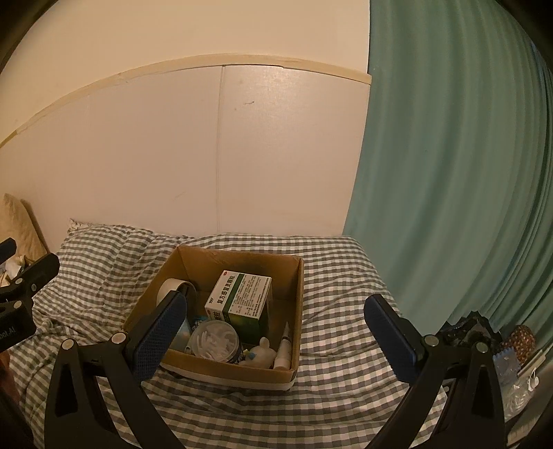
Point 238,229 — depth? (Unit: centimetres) 51.3 centimetres
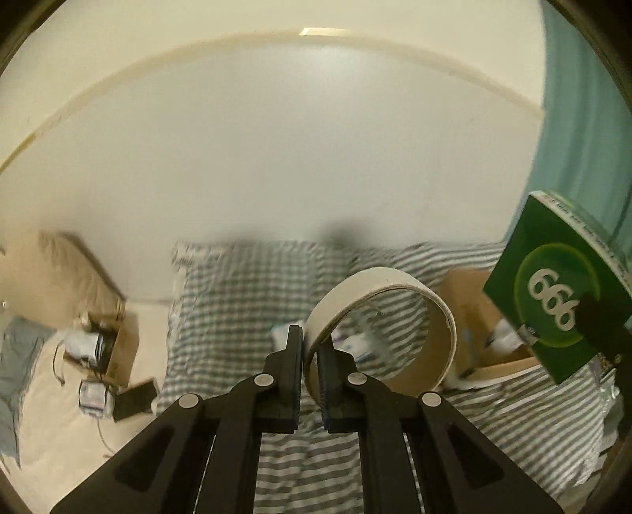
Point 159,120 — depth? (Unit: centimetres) 29.8 centimetres
